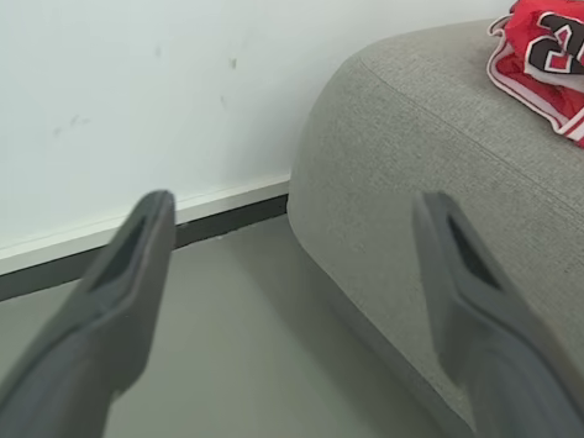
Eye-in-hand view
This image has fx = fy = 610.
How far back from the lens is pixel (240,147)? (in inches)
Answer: 29.0 in
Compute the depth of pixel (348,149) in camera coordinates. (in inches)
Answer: 22.2 in
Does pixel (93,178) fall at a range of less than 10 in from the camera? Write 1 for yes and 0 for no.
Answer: 0
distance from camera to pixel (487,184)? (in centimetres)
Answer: 46.6 cm
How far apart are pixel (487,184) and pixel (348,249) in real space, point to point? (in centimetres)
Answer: 16.6 cm
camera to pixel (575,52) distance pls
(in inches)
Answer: 17.5 in
